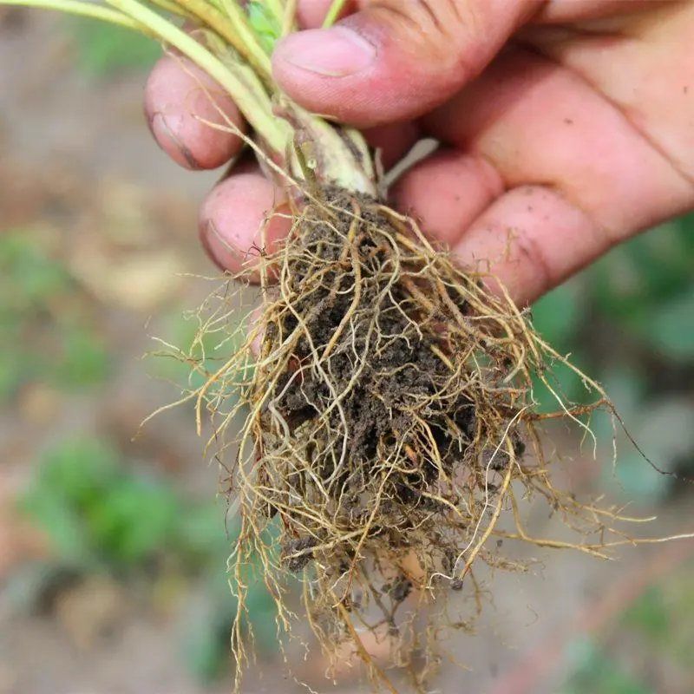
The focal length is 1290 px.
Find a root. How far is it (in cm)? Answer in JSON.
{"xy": [383, 434], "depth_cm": 22.7}
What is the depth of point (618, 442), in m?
0.335
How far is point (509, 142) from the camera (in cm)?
27.5
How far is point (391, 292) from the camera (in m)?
0.233
